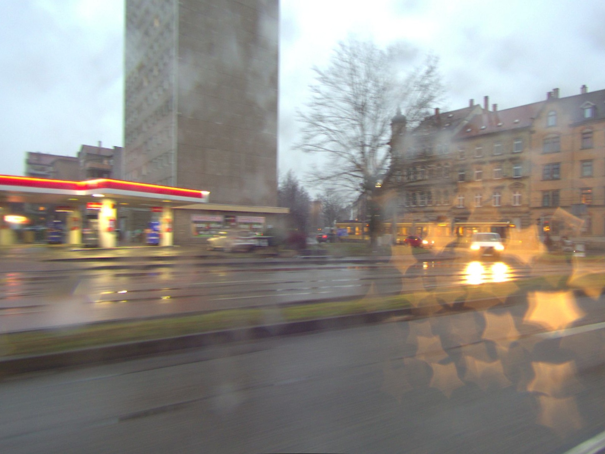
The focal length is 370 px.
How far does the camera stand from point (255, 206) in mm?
44000

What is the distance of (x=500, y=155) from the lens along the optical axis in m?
53.4

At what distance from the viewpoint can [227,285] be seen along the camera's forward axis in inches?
395

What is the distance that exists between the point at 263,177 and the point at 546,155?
3723 centimetres

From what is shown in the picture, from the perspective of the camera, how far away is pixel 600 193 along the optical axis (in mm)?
44858

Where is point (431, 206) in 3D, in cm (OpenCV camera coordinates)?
(2109, -319, 6093)

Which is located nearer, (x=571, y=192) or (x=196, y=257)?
(x=196, y=257)

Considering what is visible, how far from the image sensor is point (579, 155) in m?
46.5

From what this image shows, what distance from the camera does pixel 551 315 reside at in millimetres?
6411

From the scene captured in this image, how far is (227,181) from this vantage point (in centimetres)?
4238

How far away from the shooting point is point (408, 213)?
211ft

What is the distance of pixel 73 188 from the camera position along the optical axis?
2495 centimetres

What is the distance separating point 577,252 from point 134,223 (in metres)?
43.7

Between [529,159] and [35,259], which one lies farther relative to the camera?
[529,159]

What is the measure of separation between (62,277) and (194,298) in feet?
38.7

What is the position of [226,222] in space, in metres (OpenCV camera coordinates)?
(-8.60, -0.48, 42.28)

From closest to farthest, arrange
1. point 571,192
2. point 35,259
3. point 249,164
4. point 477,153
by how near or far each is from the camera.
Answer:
point 35,259 < point 249,164 < point 571,192 < point 477,153

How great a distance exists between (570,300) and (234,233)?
19.3 m

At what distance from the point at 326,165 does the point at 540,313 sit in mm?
28048

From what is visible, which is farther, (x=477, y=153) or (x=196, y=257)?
(x=477, y=153)

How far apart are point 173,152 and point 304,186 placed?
51.6ft

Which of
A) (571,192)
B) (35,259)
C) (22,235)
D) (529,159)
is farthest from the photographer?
(529,159)

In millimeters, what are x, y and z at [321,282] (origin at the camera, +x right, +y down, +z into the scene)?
(532, 1532, 10706)
